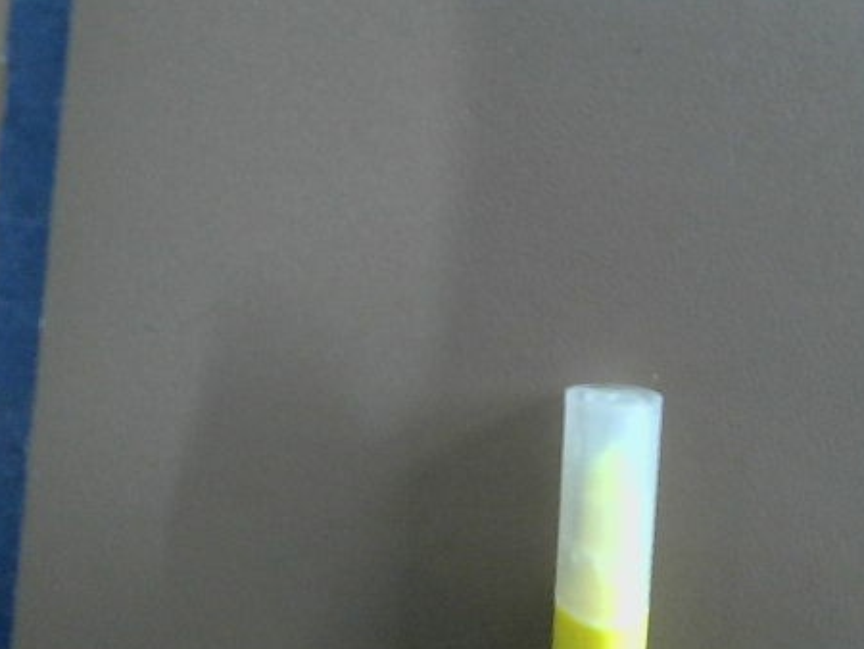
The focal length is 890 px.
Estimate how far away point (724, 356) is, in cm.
15.0
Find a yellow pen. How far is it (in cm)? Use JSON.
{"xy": [613, 421], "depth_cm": 14.1}
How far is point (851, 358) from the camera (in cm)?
15.0
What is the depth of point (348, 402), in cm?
15.1
